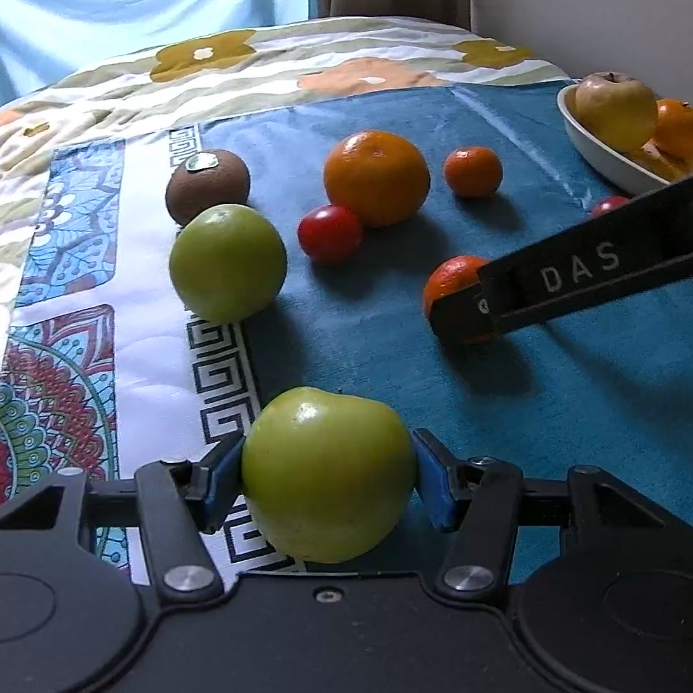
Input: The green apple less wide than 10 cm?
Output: yes
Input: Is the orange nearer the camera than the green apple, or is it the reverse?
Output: the green apple
